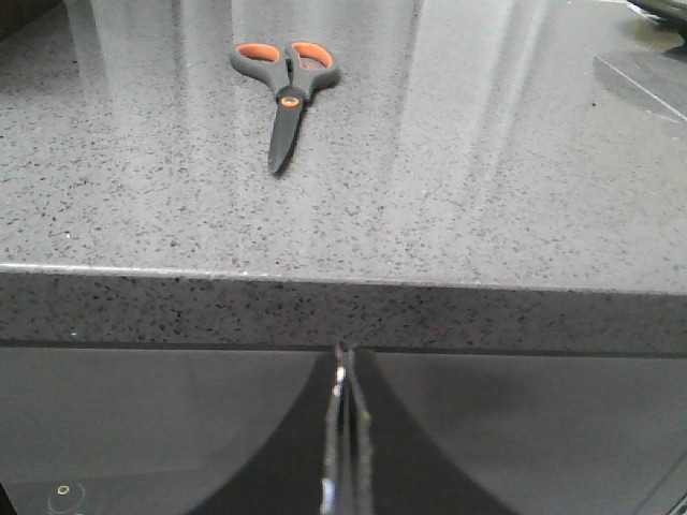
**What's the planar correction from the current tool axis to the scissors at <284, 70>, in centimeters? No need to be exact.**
4 centimeters left, 6 centimeters up

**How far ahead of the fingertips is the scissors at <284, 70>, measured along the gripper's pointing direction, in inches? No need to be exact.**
11 inches

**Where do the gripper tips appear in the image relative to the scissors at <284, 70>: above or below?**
below

